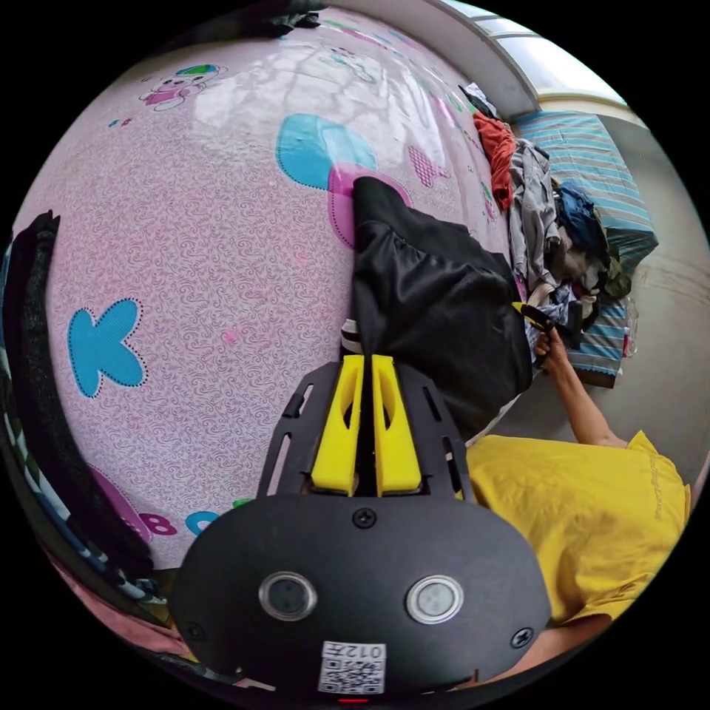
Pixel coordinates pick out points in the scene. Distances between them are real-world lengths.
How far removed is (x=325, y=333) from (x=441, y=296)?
0.166 metres

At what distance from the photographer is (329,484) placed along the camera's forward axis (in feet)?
0.204

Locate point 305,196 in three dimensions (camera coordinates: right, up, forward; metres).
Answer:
(-0.063, 0.199, 0.199)

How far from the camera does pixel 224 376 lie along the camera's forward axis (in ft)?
0.620

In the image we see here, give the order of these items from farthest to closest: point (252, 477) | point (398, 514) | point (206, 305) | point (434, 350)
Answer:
1. point (434, 350)
2. point (252, 477)
3. point (206, 305)
4. point (398, 514)

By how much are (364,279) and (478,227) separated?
462mm

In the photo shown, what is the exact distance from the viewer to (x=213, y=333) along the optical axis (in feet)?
0.579

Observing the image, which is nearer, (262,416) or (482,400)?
(262,416)

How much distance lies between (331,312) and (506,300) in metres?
0.411

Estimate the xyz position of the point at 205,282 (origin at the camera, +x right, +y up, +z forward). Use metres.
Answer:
(-0.149, 0.079, 0.163)

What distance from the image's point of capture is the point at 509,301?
41.2 centimetres

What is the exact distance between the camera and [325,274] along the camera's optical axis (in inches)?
9.22

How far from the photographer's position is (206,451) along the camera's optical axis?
7.22 inches

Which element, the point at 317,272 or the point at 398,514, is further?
the point at 317,272

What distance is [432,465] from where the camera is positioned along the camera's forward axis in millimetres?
66

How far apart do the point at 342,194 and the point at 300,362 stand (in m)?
0.226

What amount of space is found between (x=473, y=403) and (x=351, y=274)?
30.8 centimetres

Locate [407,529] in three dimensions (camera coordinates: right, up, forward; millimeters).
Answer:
(13, -45, 44)

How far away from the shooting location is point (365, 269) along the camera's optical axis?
8.95 inches

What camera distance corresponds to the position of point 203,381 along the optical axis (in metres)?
0.177

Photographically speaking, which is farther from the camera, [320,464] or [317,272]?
[317,272]

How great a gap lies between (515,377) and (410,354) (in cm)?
43.4

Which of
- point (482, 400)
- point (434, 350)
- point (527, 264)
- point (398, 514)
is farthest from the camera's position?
point (527, 264)
